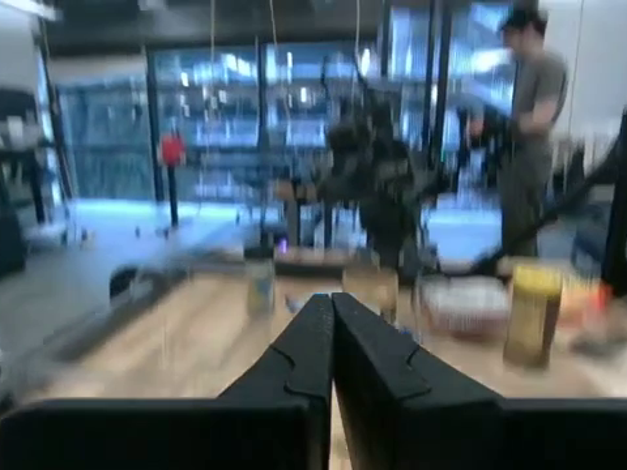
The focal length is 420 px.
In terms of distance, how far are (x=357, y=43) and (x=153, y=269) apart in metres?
4.18

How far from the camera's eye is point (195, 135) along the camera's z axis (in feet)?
15.25

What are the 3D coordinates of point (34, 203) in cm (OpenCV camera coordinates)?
(-299.2, -34.2, 438.3)

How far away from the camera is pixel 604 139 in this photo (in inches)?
142.52

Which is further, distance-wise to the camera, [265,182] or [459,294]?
[265,182]

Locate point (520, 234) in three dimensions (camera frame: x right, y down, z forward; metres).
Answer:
(0.337, -0.001, 0.702)

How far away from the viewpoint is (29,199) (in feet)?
14.20

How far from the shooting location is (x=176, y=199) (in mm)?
4833

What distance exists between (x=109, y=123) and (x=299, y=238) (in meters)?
3.58

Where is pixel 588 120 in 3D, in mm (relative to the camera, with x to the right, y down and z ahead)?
(2465, -1026, 3878)

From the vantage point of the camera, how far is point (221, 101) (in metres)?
4.55

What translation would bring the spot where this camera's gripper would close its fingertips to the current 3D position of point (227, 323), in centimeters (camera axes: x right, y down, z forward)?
(-12.9, 10.7, 49.2)

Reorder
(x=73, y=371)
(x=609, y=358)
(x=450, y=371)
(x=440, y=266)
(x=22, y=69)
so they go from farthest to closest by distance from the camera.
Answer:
(x=22, y=69), (x=440, y=266), (x=609, y=358), (x=73, y=371), (x=450, y=371)

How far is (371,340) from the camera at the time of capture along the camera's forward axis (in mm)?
78

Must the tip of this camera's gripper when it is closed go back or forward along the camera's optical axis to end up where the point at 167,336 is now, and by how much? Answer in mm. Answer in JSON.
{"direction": "forward", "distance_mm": 449}

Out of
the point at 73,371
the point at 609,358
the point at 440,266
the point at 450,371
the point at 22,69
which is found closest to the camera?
the point at 450,371

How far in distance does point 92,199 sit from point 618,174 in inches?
206.83

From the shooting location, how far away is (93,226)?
189.92 inches

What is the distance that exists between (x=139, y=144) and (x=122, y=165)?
1.070ft

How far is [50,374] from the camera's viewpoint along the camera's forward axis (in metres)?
0.45

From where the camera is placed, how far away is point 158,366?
0.48 meters

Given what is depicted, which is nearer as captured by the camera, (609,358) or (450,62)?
(609,358)

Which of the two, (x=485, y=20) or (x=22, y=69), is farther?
(x=22, y=69)

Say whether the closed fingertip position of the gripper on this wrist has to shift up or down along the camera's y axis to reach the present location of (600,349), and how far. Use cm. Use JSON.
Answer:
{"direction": "down", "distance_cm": 11.6}

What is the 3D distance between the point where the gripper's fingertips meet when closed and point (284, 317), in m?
0.53

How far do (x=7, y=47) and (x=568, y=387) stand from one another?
5407 millimetres

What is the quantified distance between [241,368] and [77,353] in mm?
203
